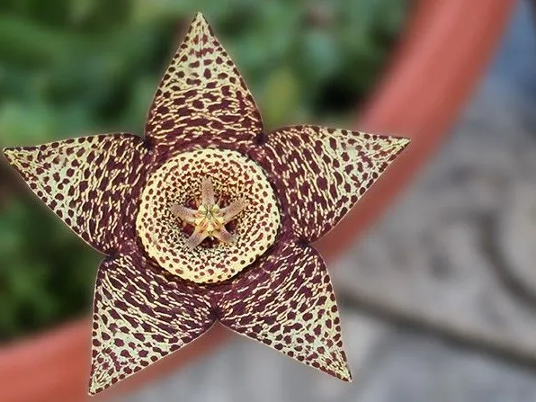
| the spotted petal at 325,171 measured length | 0.023 m. |
| the flower center ring aperture needed | 0.024 m. |
| the flower center ring camera distance | 0.249 m. |
